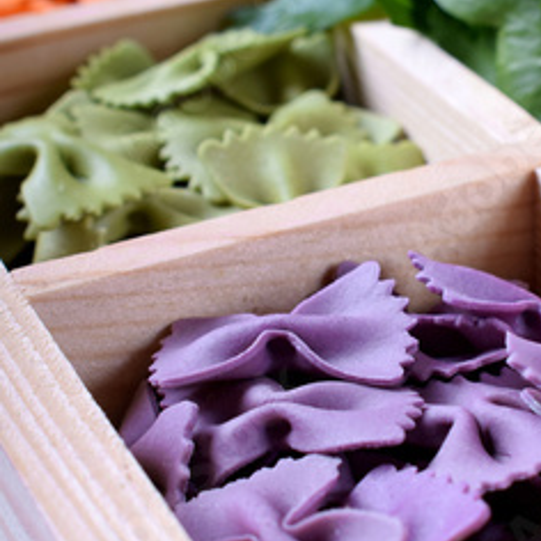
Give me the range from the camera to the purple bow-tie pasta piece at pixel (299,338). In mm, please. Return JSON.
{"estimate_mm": 337}

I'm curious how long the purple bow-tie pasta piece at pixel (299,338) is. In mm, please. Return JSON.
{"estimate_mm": 43}

